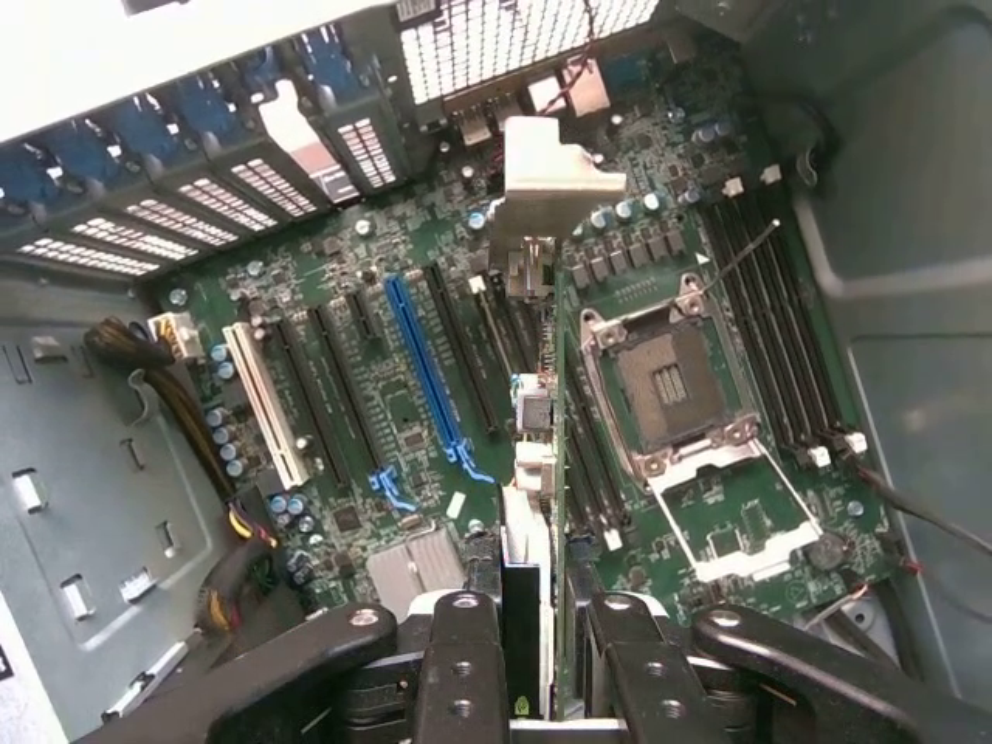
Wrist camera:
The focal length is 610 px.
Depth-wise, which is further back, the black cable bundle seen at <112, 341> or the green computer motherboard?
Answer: the green computer motherboard
